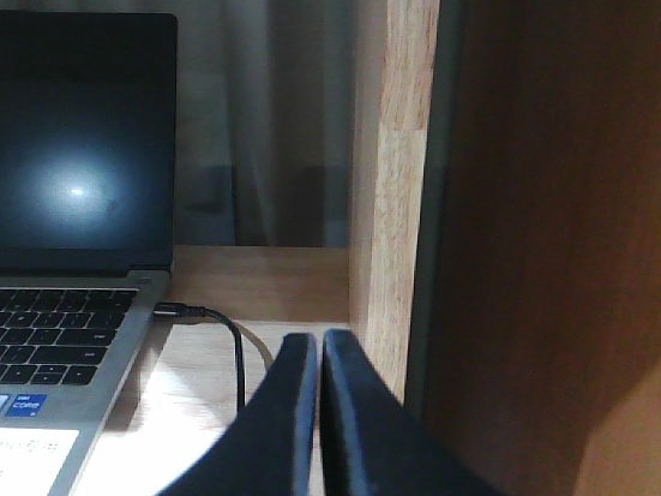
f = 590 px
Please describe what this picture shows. An open laptop with a dark screen and a cable plugged into its side rests on a light wooden surface beside an upright wooden post, with a dark gripper at the bottom of the view and a brown panel on the right.
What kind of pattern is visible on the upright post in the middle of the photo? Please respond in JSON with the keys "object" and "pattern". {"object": "upright post", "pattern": "wood grain"}
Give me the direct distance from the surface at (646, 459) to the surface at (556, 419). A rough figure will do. 0.11 m
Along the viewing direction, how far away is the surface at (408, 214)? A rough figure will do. 0.24 m
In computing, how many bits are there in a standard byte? Eight bits.
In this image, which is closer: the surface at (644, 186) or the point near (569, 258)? The surface at (644, 186)
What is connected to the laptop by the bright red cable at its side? The cable plugged into the side of the laptop is black, not red, and what its other end connects to is not visible.
